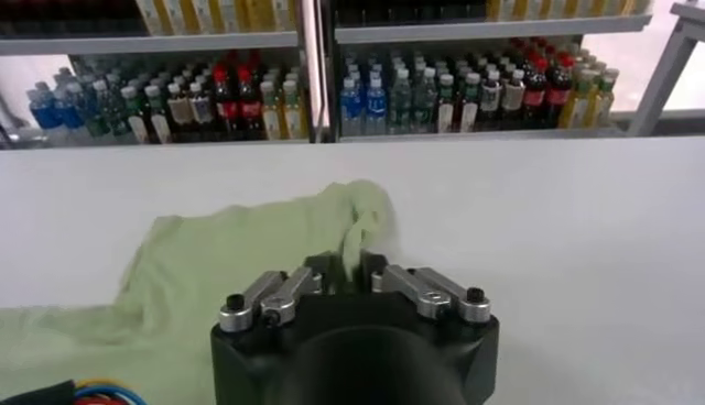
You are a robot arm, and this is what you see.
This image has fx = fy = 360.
**Find the distance between the spot at (345, 17) and the camera. (in centimetres) Leave out the unit.**
100.6

**Find the distance between the spot at (420, 34) and the camera. (in centimetres) Leave out the unit.**
99.9

**Find the distance between the spot at (162, 24) and the camera. (in centimetres) Leave out the unit.**
101.0

**Find the distance between the spot at (227, 116) and the camera. (in centimetres) Leave out the unit.**
115.0

